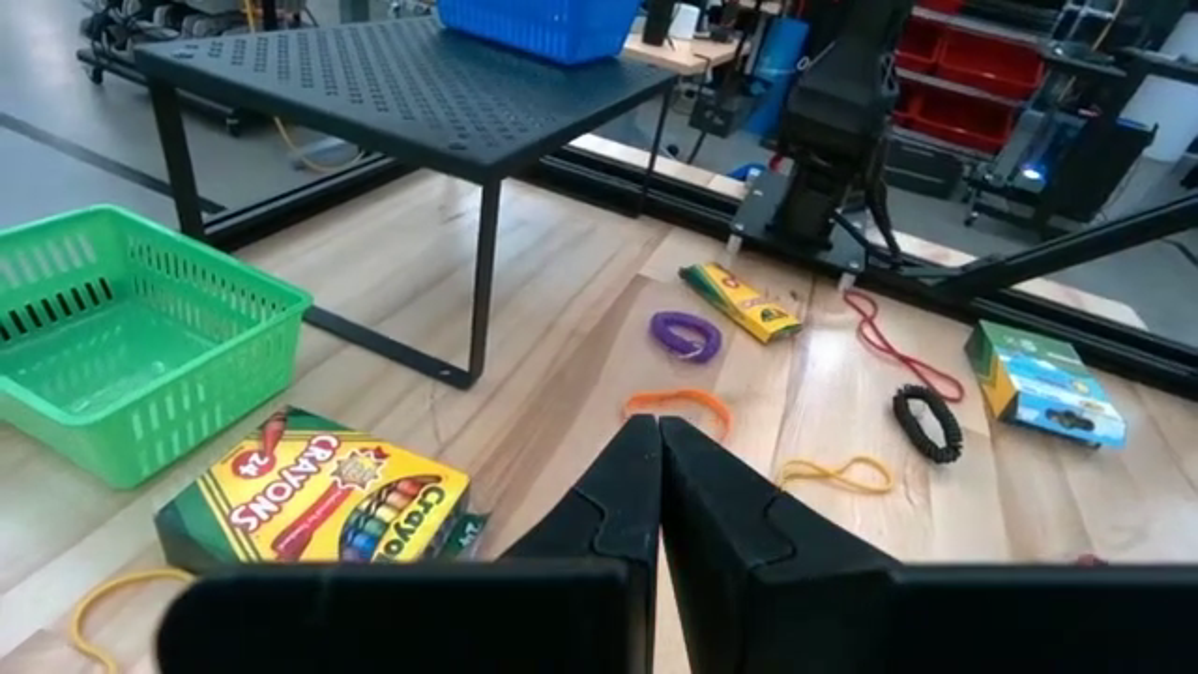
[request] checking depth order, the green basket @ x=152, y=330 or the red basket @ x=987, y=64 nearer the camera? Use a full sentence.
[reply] In the comparison between the green basket @ x=152, y=330 and the red basket @ x=987, y=64, the closer to the camera is the green basket.
